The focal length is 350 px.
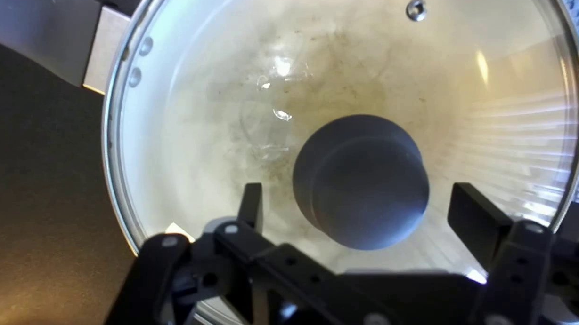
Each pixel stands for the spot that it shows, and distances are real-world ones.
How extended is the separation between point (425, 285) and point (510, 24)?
0.18 metres

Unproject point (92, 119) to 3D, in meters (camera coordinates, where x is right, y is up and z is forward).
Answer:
(-0.143, 0.032, 0.254)

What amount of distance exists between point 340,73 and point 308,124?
0.04 meters

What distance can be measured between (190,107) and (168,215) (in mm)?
78

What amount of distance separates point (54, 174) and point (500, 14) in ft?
1.05

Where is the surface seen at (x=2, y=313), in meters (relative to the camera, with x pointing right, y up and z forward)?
(-0.241, -0.127, 0.294)

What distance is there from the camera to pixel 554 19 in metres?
0.18

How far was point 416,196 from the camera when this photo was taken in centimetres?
15.3

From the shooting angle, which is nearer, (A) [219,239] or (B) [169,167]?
(A) [219,239]

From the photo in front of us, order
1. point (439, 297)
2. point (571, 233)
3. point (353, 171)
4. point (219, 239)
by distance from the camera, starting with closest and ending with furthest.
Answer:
point (439, 297) → point (219, 239) → point (353, 171) → point (571, 233)

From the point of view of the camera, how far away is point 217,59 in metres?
0.24

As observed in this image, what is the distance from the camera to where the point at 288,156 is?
26.3 cm

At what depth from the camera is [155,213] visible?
0.23 meters

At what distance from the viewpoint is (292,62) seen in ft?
0.80

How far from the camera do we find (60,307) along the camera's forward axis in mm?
295

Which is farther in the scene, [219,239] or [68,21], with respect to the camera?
[68,21]

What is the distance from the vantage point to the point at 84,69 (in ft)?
0.63
